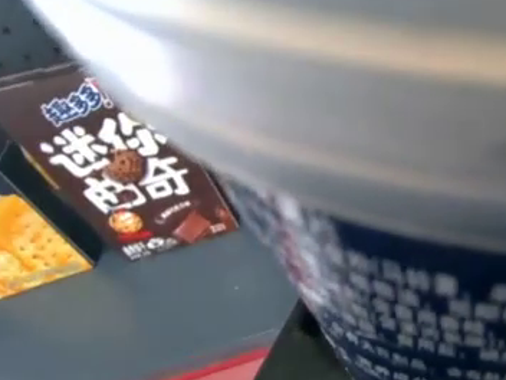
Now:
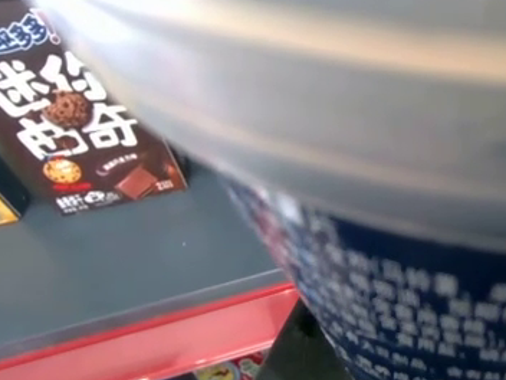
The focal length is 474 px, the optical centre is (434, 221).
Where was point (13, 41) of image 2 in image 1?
[73, 109]
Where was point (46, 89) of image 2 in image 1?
[105, 150]
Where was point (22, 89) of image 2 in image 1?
[84, 152]
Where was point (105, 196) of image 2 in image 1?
[165, 242]
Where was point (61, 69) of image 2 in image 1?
[115, 130]
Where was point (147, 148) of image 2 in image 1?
[199, 195]
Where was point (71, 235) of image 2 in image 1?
[137, 280]
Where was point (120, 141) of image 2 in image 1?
[173, 191]
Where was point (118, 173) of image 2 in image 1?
[174, 220]
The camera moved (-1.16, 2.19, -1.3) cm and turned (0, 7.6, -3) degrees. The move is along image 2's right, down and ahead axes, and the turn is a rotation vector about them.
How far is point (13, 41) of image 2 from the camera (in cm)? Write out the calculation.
In image 1: (73, 109)
Lens distortion: too large to triangulate
Depth by eye ≈ 25.8 cm
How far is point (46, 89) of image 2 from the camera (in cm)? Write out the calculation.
In image 1: (105, 150)
Lens distortion: too large to triangulate
Depth by eye ≈ 28.0 cm
